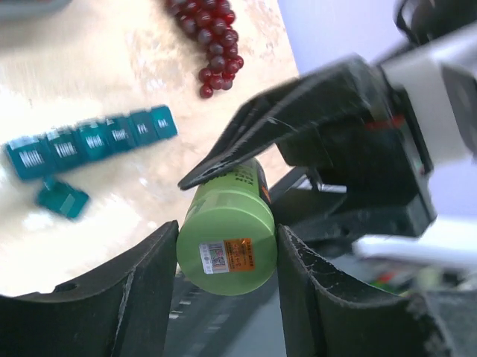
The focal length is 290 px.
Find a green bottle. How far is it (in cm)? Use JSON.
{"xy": [226, 241], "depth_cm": 13.6}
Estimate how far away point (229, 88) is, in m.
0.473
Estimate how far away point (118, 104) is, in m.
0.336
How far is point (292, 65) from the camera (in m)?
0.621
